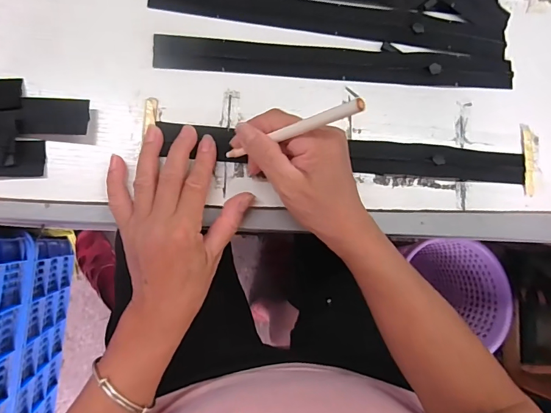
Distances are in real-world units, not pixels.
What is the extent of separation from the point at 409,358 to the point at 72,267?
0.878m

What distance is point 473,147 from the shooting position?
1.288 feet

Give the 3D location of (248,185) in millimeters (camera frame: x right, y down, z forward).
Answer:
(-25, -20, 346)

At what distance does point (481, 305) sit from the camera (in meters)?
0.984

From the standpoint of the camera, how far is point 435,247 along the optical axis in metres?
1.048

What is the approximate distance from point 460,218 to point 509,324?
658 millimetres

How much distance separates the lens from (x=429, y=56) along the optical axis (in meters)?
0.383

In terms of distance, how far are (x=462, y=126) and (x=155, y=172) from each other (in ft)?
0.972

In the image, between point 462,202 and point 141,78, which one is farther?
point 462,202

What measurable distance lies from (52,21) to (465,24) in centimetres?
39.3

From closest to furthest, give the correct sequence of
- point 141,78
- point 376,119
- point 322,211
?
point 322,211, point 141,78, point 376,119

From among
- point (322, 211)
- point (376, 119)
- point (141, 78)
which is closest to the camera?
point (322, 211)

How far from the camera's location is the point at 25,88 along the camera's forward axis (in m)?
0.307

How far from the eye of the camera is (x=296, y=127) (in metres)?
0.284

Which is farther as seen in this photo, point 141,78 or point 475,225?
point 475,225

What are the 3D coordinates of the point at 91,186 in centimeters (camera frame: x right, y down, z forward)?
(-15.4, -1.7, 31.3)

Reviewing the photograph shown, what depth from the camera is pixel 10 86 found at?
0.303 m

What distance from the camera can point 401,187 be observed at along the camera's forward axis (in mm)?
377

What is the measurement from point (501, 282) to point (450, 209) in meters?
0.645

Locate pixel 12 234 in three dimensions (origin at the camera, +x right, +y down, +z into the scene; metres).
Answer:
(-0.469, 0.048, 0.658)

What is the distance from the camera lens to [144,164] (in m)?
0.312

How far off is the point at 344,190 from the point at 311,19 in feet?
0.590

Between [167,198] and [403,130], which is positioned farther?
[403,130]
